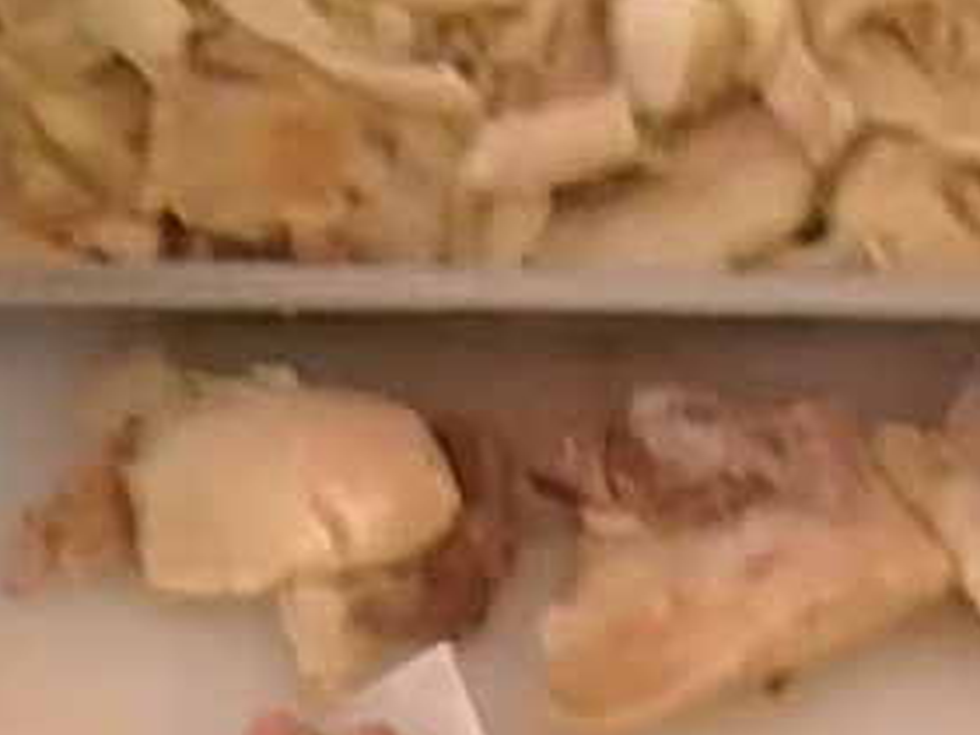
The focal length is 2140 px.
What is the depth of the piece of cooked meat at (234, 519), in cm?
58.2
